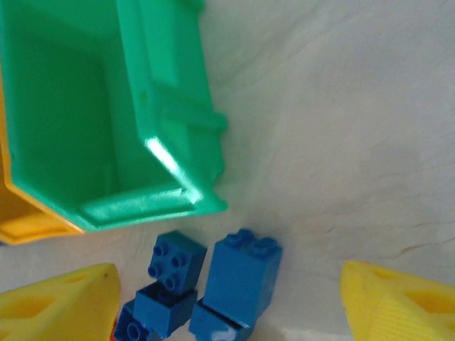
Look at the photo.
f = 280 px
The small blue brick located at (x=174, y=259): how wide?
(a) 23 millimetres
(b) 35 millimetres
(b)

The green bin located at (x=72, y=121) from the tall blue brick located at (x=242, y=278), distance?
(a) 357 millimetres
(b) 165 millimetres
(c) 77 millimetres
(b)

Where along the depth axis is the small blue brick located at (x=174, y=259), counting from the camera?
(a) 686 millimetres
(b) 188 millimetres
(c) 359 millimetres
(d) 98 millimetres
(b)

